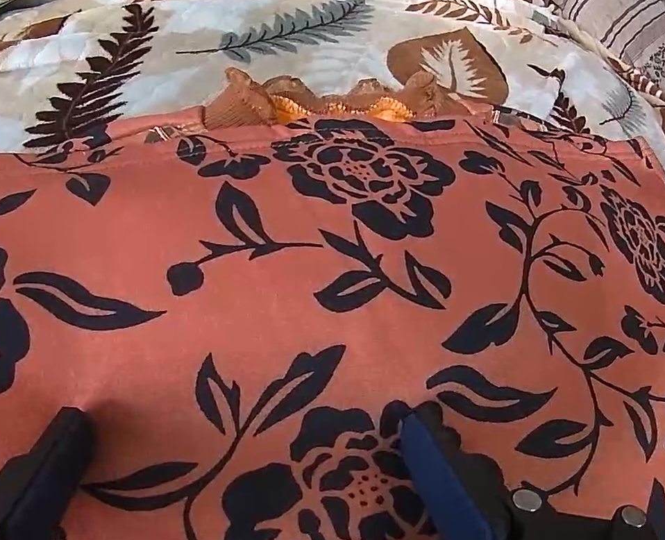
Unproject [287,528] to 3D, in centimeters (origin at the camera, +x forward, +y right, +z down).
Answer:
(8.7, -0.8, 6.1)

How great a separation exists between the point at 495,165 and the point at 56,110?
257 mm

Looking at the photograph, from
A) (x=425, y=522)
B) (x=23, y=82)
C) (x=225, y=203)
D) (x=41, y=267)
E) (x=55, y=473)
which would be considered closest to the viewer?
(x=55, y=473)

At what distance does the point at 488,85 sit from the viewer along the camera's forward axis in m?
0.33

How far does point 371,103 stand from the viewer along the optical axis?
23.6cm

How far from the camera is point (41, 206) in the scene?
0.428 ft

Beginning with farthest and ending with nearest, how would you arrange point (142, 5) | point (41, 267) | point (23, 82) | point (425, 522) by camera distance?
point (142, 5) → point (23, 82) → point (41, 267) → point (425, 522)

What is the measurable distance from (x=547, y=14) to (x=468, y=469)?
0.73 metres

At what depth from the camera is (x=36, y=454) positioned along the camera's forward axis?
7.0 centimetres

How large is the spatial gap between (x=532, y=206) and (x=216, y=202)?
139mm

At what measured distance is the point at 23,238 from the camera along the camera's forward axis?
0.12 meters

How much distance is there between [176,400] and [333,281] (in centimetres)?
6.0

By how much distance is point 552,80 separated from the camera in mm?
347

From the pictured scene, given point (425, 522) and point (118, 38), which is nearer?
point (425, 522)

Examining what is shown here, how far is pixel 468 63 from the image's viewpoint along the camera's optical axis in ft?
1.14

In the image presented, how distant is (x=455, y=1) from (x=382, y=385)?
0.52m

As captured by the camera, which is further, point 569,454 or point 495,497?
point 569,454

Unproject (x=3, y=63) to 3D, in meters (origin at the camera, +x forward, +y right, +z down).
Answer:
(0.227, -0.241, -0.169)

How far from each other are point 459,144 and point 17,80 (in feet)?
1.00

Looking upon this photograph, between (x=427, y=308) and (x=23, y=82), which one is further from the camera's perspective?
(x=23, y=82)

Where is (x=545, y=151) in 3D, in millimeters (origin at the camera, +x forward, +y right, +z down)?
(233, 134, -73)

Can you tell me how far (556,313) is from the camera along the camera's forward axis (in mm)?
140

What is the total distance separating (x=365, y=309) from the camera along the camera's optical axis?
0.13 meters
